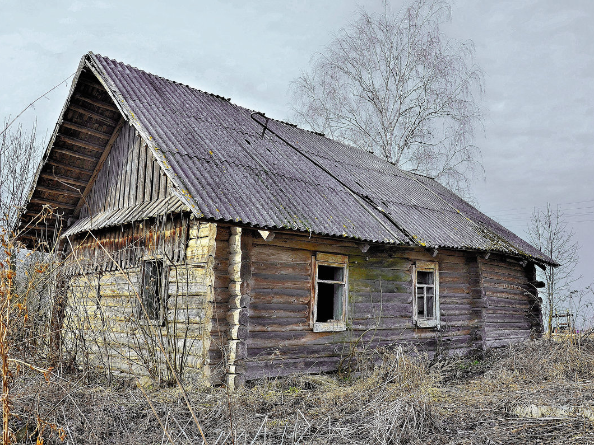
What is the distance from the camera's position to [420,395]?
253 inches

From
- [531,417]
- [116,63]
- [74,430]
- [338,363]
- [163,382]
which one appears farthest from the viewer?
[116,63]

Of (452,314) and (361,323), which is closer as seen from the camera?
(361,323)

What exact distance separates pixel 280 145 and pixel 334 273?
12.7 feet

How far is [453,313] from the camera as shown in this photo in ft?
37.7

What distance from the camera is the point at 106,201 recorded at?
11.1 meters

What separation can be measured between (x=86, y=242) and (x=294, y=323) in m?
6.19

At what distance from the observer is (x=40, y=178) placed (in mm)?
11121

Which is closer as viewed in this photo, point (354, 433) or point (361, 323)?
point (354, 433)

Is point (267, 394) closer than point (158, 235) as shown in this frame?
Yes

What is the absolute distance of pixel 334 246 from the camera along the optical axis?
8.99 m

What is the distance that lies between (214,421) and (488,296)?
924cm

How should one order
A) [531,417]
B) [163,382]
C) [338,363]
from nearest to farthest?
[531,417], [163,382], [338,363]

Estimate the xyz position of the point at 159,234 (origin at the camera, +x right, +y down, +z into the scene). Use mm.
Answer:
(-2522, 216, 8574)

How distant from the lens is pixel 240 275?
24.5 feet

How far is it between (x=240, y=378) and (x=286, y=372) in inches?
40.0

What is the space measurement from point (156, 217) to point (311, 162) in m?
4.95

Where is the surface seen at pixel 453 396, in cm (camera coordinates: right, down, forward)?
(251, 279, 740)

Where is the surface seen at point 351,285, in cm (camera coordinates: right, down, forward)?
(109, 124, 918)

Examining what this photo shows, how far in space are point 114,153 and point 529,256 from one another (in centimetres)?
1188

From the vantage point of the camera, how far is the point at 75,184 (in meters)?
12.0

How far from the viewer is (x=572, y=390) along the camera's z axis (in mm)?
6924

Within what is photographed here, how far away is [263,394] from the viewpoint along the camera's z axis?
6.84m
